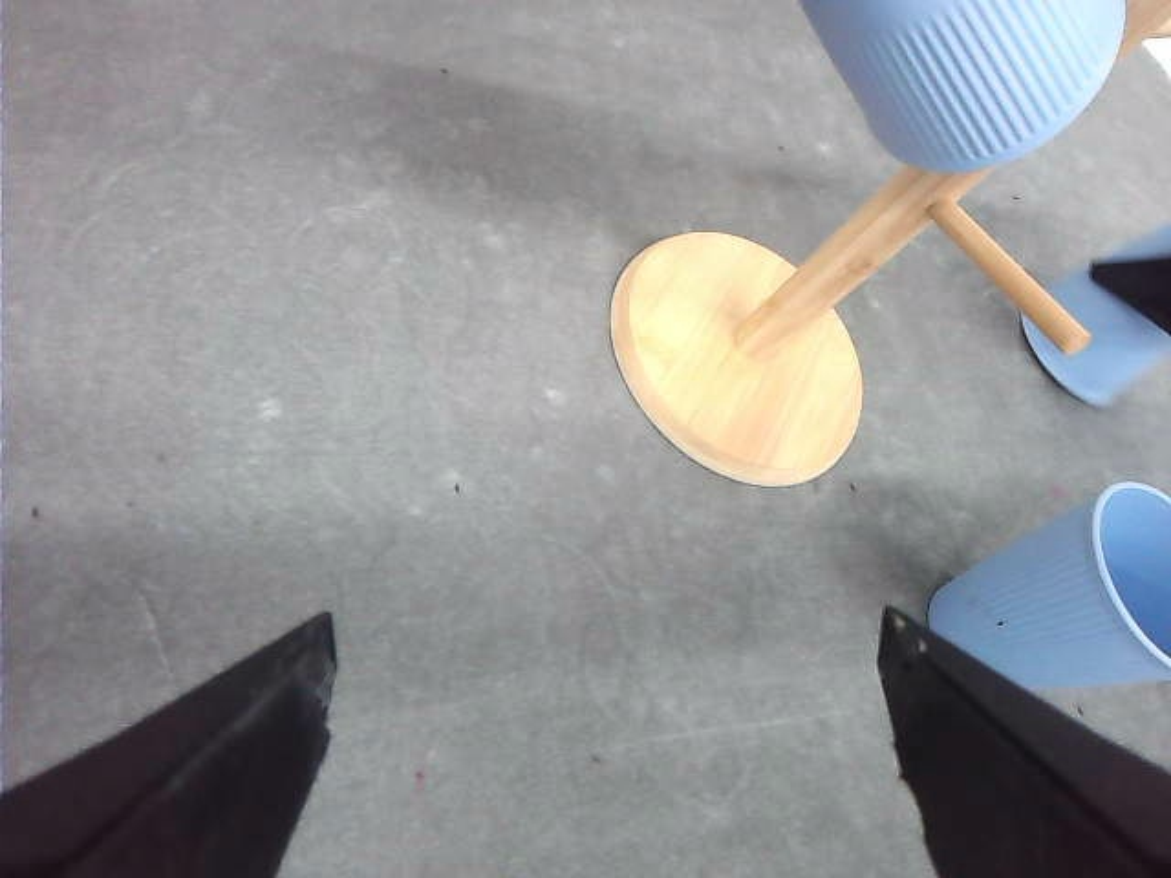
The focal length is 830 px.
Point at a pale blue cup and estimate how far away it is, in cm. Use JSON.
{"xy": [1067, 608], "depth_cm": 34.7}
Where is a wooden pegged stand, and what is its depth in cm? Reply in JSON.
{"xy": [734, 348], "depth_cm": 43.4}
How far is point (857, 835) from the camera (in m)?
0.356
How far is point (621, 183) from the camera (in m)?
0.475
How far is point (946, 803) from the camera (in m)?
0.105
